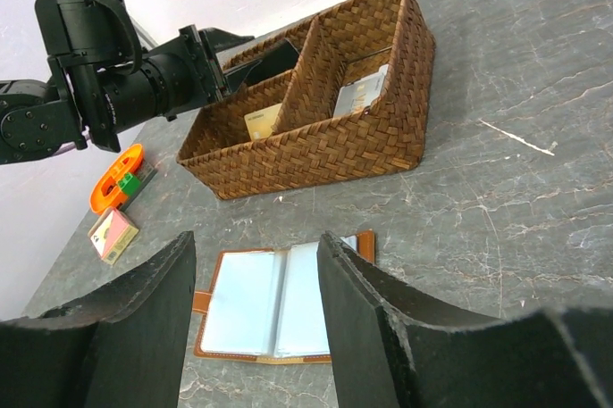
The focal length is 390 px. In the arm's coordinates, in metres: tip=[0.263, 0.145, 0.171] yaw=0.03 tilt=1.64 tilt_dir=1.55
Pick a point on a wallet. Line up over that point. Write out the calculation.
Wallet: at (258, 305)
Where the gripper would land: (412, 366)
Offset right in the picture: about -0.110 m
Offset up in the picture: about 0.070 m
Picture right, in the arm's axes = (cos(yaw), sin(yaw)) = (cos(0.03), sin(0.03)) = (1.000, 0.030)
Picture up, in the arm's axes = (-sin(yaw), cos(yaw)) = (-0.030, 1.000)
Move = offset right * picture right + offset up * picture up = -0.110 * (1.000, 0.030) + 0.070 * (-0.030, 1.000) = (-0.112, 0.067) m
Target = tip + move = (0.263, 0.145) + (-0.112, 0.067) = (0.151, 0.212) m
Distance to move = sqrt((-0.112)^2 + 0.067^2) = 0.131 m
Lined up before moving (within 0.02 m)? 0.131 >= 0.02, so no
